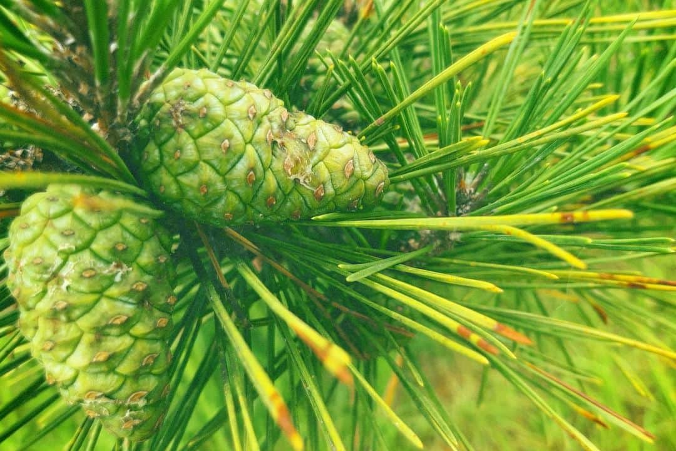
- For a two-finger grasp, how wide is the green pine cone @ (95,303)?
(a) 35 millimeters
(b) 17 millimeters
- a
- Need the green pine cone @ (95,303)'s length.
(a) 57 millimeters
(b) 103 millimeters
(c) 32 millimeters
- a
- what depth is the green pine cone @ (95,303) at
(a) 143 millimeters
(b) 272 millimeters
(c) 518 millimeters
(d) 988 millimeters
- a
